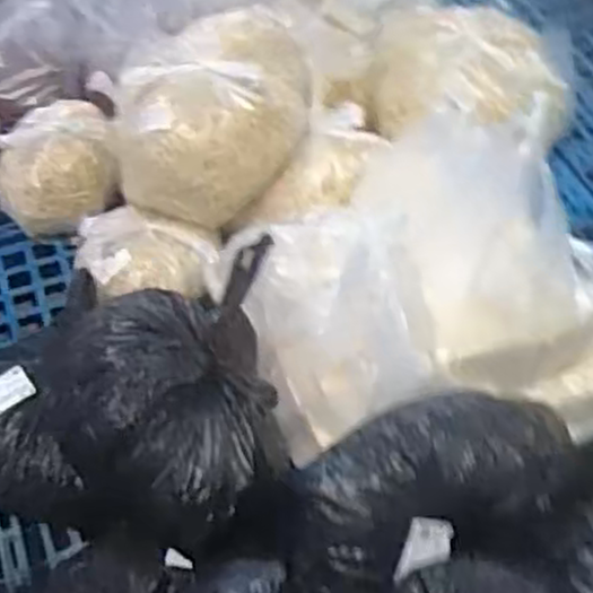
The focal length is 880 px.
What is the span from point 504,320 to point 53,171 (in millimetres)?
785

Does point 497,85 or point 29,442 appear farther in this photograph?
point 497,85

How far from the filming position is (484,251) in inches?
39.63

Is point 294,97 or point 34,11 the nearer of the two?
point 294,97

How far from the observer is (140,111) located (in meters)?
1.336

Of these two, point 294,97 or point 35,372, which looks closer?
point 35,372

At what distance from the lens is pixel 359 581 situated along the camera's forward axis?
0.836m

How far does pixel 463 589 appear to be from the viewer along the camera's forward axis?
0.801 m

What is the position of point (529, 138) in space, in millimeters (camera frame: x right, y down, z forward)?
(247, -168, 940)

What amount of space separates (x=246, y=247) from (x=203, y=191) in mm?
251

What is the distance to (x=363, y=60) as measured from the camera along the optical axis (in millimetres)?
1509

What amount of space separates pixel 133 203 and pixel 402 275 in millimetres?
549

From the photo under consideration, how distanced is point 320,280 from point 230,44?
0.424 metres

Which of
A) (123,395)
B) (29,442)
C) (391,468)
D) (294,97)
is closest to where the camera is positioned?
(391,468)

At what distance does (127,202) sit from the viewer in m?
1.371

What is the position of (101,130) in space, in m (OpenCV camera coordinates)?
(-0.333, -0.283, 1.481)

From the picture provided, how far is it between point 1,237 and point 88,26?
17.86 inches

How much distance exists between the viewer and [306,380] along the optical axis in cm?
108.5

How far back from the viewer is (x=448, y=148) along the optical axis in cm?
112.5

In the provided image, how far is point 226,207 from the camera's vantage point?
132.3 centimetres

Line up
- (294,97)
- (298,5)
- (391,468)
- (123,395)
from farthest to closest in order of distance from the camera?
(298,5) > (294,97) > (123,395) > (391,468)

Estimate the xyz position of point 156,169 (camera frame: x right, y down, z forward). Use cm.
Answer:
(-21.4, -19.3, 133.1)

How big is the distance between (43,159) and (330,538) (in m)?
0.864
